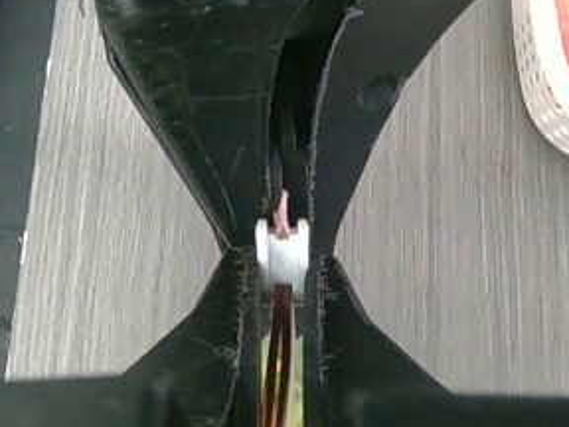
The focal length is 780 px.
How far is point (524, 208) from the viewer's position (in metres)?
0.46

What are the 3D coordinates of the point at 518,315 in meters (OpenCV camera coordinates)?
(0.137, 0.059, 0.452)

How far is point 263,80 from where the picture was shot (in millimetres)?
110

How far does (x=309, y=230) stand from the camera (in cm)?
14.3

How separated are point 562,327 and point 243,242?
0.36m

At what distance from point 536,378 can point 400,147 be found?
15.6 cm

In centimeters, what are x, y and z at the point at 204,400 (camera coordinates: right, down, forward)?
(-0.8, 1.9, 8.0)

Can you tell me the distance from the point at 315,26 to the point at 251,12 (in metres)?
0.02

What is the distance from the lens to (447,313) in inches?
17.58

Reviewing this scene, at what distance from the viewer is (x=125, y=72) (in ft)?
0.34

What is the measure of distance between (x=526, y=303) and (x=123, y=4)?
409mm

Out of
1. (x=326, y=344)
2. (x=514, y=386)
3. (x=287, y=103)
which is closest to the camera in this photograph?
(x=326, y=344)

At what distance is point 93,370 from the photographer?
0.42m

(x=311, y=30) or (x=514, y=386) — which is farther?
(x=514, y=386)

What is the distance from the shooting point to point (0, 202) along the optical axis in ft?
1.42

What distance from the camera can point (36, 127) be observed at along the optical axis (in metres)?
0.44

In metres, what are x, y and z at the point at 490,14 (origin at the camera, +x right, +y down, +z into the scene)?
(0.131, -0.126, 0.481)

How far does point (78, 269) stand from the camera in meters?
0.42

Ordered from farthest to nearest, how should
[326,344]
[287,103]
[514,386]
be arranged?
[514,386], [287,103], [326,344]

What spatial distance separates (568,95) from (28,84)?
29.5 cm

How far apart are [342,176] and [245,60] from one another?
0.04m

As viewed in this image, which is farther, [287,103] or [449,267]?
[449,267]

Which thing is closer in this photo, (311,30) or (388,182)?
(311,30)
